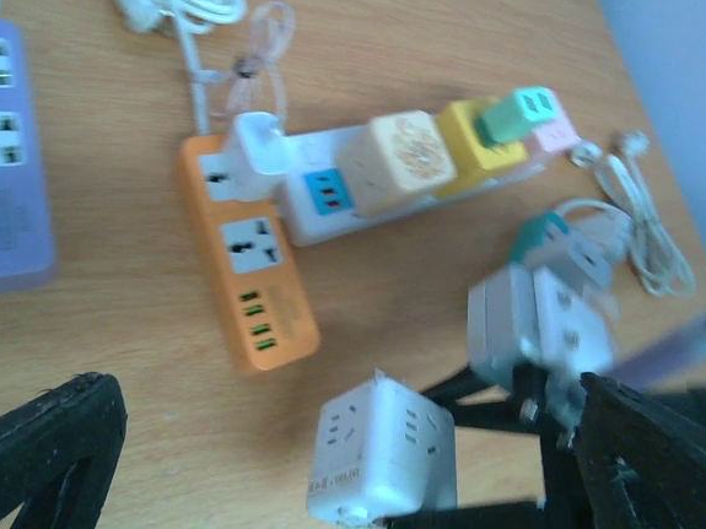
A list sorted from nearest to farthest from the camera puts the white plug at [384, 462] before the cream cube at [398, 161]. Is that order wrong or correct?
Correct

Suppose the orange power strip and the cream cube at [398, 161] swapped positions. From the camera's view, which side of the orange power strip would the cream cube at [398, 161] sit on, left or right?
Left

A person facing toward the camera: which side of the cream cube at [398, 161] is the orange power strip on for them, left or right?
Right

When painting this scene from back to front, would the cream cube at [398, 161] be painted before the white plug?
Yes

